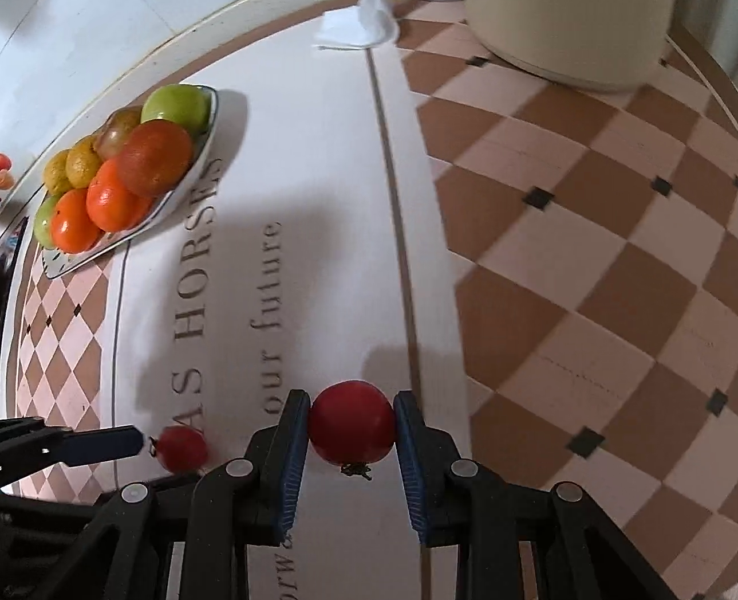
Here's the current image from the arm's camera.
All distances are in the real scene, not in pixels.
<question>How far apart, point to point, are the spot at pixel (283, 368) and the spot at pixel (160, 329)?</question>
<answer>around 10.5 centimetres</answer>
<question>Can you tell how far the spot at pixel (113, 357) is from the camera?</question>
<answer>around 22.3 centimetres</answer>
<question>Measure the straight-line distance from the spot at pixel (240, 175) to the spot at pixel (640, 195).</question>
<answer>around 25.6 centimetres</answer>
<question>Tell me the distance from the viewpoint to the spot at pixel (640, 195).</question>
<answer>around 14.7 centimetres</answer>
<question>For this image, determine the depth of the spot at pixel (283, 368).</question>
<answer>around 17.9 centimetres</answer>
